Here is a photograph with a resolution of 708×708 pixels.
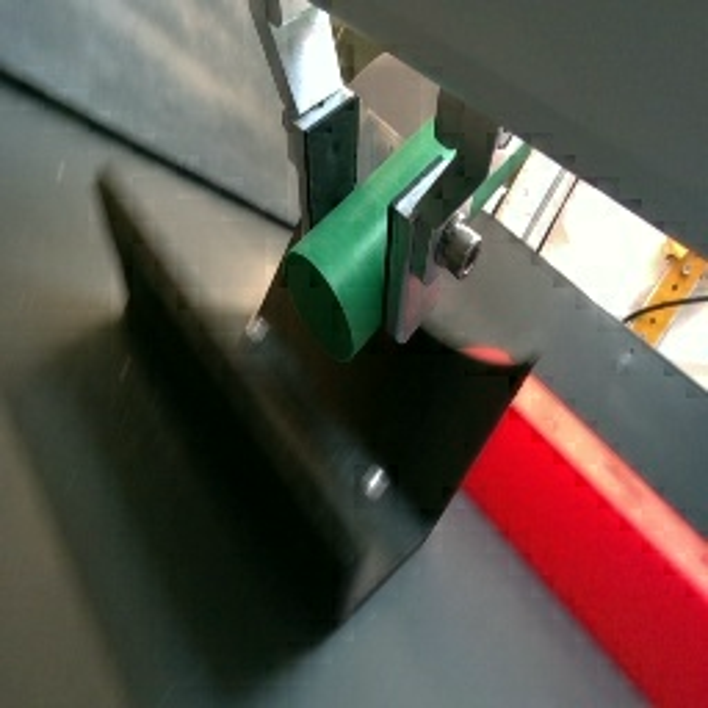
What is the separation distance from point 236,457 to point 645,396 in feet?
1.77

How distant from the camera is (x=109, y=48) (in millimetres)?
299

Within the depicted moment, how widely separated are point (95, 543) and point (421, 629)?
10.3 centimetres

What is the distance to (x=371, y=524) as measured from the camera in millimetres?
156

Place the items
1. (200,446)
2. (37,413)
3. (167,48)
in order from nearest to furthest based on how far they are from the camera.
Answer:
(37,413) < (200,446) < (167,48)

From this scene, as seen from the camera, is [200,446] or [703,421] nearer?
[200,446]

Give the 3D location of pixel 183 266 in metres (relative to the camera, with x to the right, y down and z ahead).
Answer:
(-0.086, -0.035, 0.228)

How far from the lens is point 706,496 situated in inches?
18.27

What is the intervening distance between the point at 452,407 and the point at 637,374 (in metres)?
0.45

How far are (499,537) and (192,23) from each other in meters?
0.39

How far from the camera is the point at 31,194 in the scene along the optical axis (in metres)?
0.18

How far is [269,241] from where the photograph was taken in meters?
0.38

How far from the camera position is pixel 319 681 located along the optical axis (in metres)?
0.11

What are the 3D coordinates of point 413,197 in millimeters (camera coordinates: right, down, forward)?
(17, -30, 108)

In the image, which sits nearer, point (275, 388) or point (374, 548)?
point (374, 548)

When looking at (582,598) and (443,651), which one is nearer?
(443,651)

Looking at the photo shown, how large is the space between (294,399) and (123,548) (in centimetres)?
9.4

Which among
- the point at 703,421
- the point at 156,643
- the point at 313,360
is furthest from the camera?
the point at 703,421

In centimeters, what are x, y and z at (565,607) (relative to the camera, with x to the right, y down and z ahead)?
(11.8, 10.2, 22.9)

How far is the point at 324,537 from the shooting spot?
100 millimetres

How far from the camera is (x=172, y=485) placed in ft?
0.39

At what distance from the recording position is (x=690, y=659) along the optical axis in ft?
0.67

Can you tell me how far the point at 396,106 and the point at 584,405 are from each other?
0.83 metres
